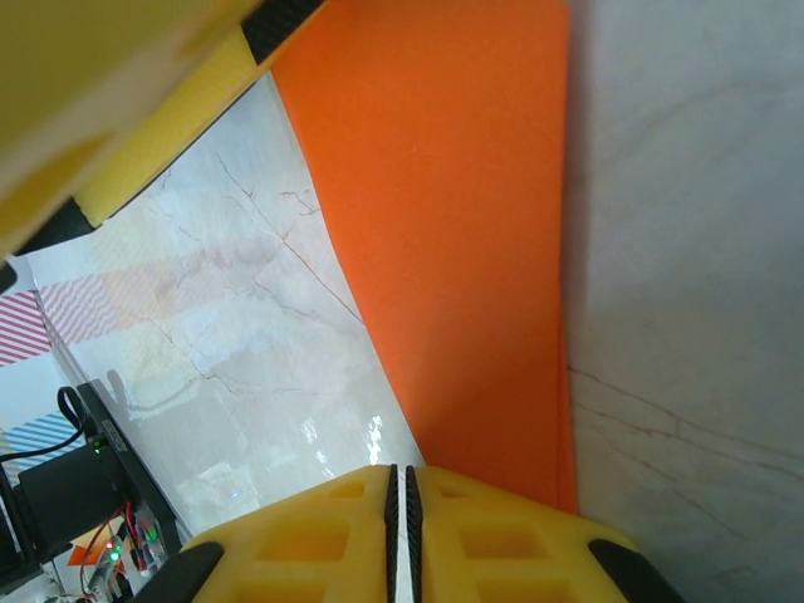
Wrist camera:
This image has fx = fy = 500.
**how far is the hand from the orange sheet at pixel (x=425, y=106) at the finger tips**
From the fingertips, the distance to the orange sheet at pixel (x=425, y=106) comes to 6.7 cm.

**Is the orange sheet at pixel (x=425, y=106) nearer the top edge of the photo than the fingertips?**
Yes.

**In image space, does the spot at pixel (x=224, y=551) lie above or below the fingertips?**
In the image, the spot at pixel (x=224, y=551) is below the fingertips.

